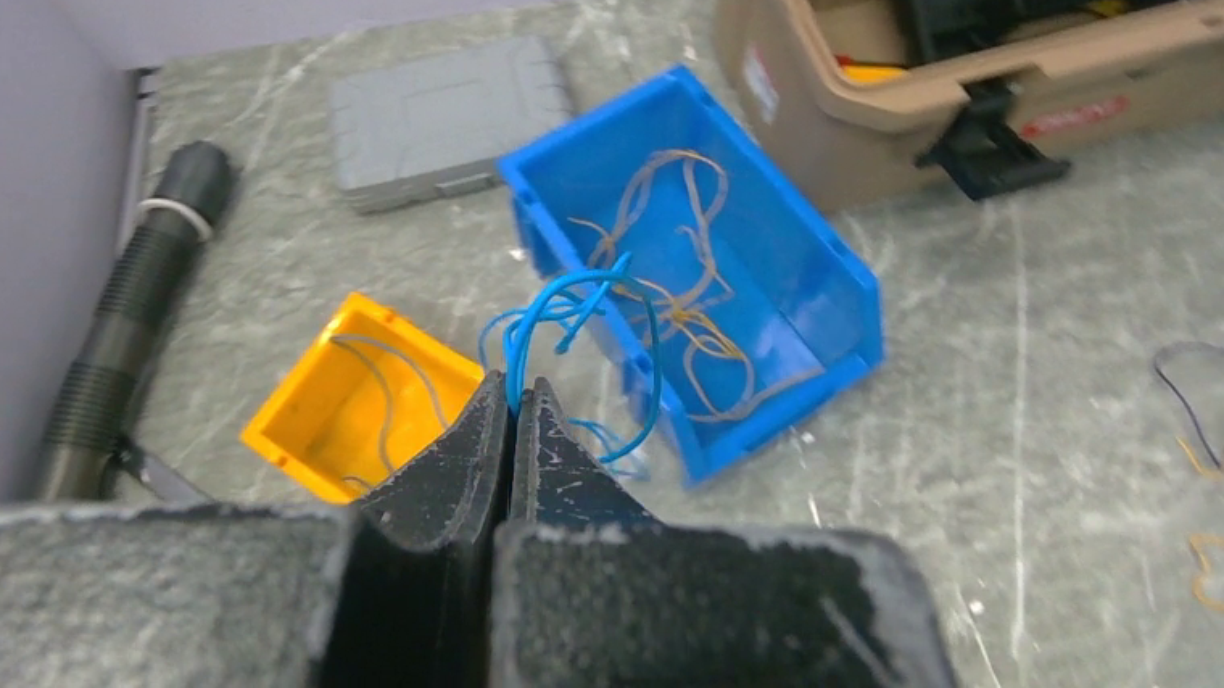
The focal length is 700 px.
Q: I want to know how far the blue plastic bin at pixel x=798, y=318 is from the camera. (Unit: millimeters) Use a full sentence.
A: The blue plastic bin at pixel x=798, y=318 is at a depth of 504 millimeters.
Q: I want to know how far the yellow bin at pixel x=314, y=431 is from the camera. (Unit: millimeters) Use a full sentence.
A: The yellow bin at pixel x=314, y=431 is at a depth of 496 millimeters.
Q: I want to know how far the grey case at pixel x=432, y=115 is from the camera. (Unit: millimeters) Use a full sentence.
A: The grey case at pixel x=432, y=115 is at a depth of 566 millimeters.
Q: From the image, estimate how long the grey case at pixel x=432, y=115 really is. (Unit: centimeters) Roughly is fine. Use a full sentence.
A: Judging from the image, the grey case at pixel x=432, y=115 is about 19 centimeters long.
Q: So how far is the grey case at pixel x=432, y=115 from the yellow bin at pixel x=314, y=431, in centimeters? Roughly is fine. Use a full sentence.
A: The vector from the grey case at pixel x=432, y=115 to the yellow bin at pixel x=314, y=431 has a length of 26 centimeters.
